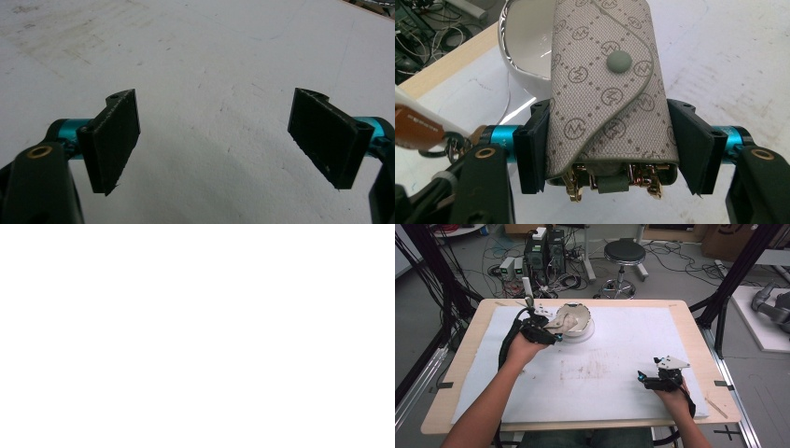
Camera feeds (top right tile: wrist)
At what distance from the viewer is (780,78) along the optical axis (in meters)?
0.247

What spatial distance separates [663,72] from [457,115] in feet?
0.907

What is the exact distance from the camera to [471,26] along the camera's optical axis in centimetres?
131.7

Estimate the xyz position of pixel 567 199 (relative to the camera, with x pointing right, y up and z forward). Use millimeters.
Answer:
(-25, -89, 207)

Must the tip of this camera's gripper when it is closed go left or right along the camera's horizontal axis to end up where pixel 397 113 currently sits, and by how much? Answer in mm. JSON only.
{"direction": "left", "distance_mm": 119}

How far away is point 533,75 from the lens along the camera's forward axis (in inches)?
6.62

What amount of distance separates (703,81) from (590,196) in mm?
196

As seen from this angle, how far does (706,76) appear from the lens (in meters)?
0.258

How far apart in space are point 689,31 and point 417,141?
0.331 meters

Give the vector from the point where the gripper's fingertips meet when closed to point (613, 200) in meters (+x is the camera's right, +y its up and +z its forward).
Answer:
(0.011, -0.081, 0.089)

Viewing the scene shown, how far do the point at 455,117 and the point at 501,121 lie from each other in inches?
2.83

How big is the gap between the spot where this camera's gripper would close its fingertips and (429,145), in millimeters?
119

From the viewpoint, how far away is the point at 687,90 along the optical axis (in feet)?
0.820

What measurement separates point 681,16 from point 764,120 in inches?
7.25

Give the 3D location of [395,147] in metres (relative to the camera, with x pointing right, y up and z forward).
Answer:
(-0.246, -0.045, 0.251)

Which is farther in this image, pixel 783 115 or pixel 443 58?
pixel 443 58

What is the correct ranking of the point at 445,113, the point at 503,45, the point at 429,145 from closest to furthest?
1. the point at 429,145
2. the point at 503,45
3. the point at 445,113

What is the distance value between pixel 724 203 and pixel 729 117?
3.73 inches

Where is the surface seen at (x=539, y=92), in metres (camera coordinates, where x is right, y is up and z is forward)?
(-0.051, 0.019, 0.196)

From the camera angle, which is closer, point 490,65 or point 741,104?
point 741,104

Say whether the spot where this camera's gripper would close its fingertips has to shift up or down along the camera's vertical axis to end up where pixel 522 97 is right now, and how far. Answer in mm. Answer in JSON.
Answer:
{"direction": "up", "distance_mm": 26}

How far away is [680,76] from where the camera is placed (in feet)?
0.854

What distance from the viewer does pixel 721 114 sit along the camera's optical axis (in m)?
0.233

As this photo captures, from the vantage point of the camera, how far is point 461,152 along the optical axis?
6.14 inches

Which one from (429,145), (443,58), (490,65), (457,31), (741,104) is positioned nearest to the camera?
(429,145)

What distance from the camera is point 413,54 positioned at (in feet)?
3.823

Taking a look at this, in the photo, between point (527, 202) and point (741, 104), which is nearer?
point (527, 202)
